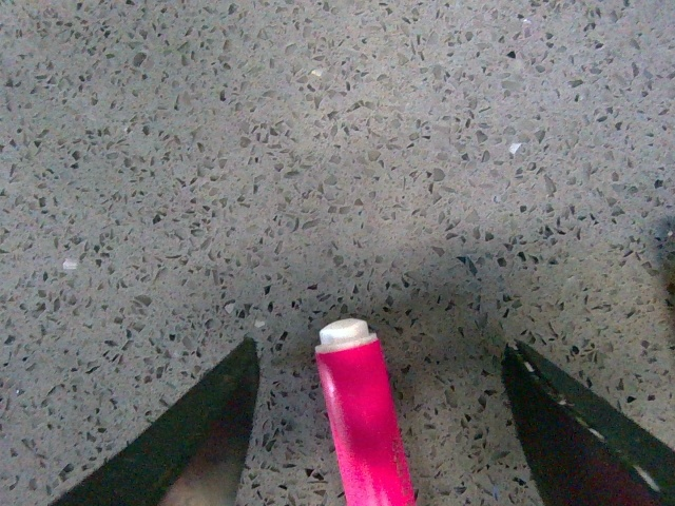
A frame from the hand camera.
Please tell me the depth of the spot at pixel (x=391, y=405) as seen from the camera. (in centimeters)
Roughly 9.5 cm
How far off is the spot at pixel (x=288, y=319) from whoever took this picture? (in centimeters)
Roughly 10.7 cm
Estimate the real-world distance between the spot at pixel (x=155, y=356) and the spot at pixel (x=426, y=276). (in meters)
Roughly 0.073 m
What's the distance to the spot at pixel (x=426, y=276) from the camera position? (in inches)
Roughly 4.2 in
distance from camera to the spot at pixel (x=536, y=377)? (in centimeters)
Roughly 8.2 cm
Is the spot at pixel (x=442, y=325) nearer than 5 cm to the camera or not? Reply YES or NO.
NO
